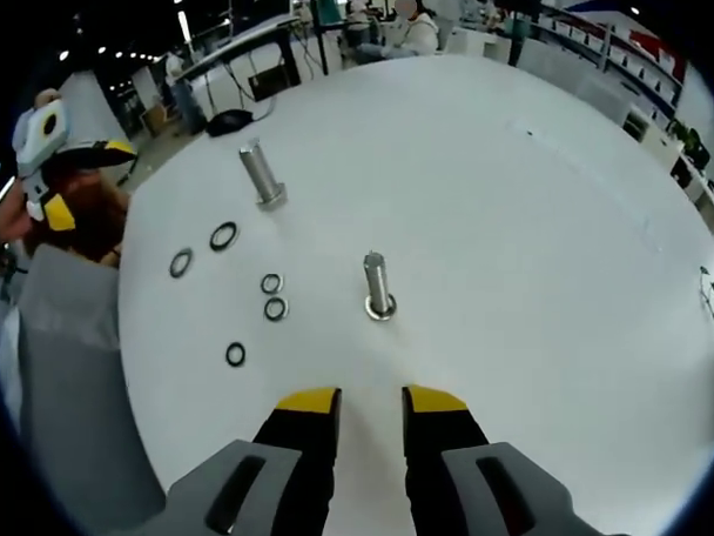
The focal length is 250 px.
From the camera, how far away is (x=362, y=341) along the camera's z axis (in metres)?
0.15

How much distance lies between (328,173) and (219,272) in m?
0.14

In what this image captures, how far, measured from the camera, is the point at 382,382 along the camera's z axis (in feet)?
0.44

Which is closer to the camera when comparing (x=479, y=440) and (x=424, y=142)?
(x=479, y=440)

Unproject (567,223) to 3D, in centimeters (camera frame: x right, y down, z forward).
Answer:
(20.2, -4.6, 17.4)

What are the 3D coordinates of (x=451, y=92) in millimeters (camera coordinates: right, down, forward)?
(170, -325, 350)

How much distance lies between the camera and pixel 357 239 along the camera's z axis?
19.2cm

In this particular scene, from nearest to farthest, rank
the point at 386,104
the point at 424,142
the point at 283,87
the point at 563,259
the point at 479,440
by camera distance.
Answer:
the point at 479,440, the point at 563,259, the point at 424,142, the point at 386,104, the point at 283,87

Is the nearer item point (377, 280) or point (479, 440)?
point (479, 440)

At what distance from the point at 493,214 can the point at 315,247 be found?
0.504 ft

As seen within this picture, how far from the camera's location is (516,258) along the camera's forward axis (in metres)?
0.16

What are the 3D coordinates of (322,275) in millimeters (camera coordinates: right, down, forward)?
(-25, 5, 180)

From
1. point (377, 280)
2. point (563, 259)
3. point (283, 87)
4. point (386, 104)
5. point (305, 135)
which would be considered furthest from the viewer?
point (283, 87)

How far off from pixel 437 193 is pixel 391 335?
13.4cm

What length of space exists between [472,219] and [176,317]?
0.27 metres

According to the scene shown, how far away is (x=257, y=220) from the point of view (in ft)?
0.73

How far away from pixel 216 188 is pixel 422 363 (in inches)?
11.90

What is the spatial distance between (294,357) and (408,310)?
80 millimetres

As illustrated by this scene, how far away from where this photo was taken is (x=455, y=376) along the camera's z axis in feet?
0.43

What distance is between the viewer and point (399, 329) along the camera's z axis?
15.1 centimetres

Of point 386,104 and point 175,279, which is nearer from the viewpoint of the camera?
point 175,279

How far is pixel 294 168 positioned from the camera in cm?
25.9

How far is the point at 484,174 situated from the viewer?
217 mm
